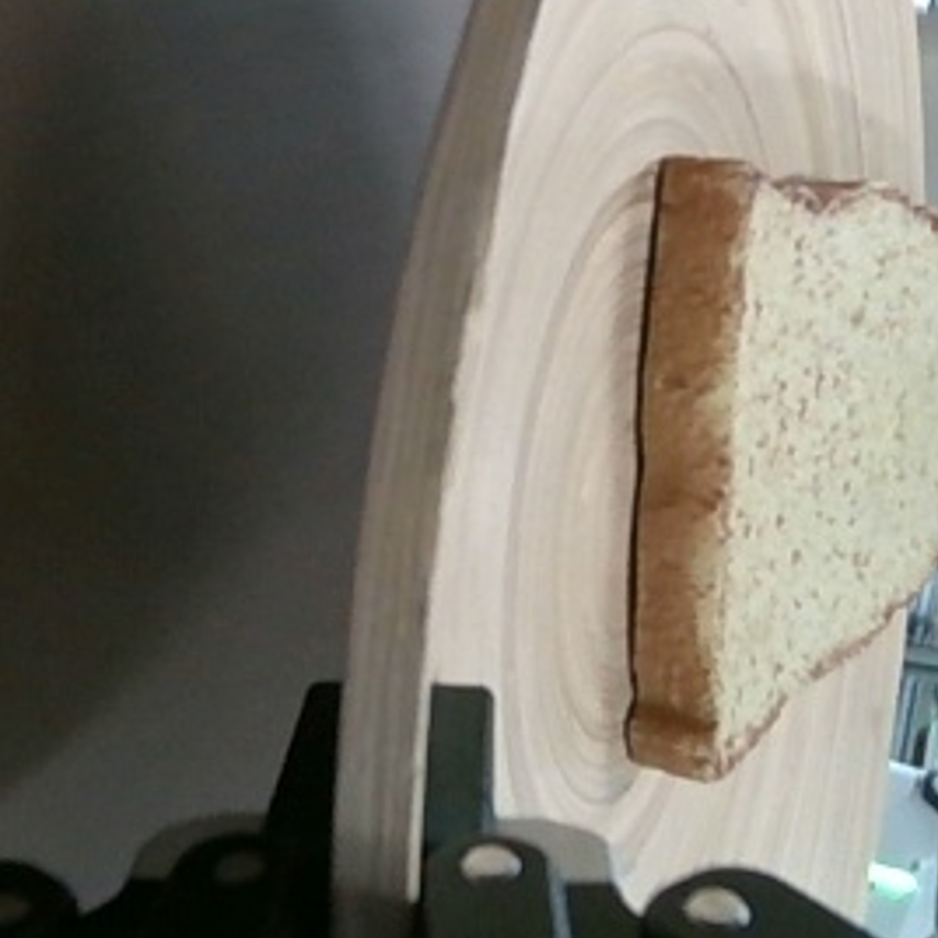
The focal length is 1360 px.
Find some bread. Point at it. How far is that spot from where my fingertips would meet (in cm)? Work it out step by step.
Where the fingertips would meet: pixel (394, 814), depth ≈ 16.4 cm
Bread: pixel (806, 337), depth ≈ 26.1 cm
Ahead = object depth − fingertip depth = 26.1 − 16.4 = 9.7 cm
Right of the fingertips ≈ 7.3 cm
Down from the fingertips ≈ -5.5 cm
Distance = √(ahead² + right² + down²) = √(9.7² + 7.3² + (-5.5)²) = 13.3 cm
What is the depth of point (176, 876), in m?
0.12
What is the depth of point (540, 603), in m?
0.22
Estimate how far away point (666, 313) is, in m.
0.24
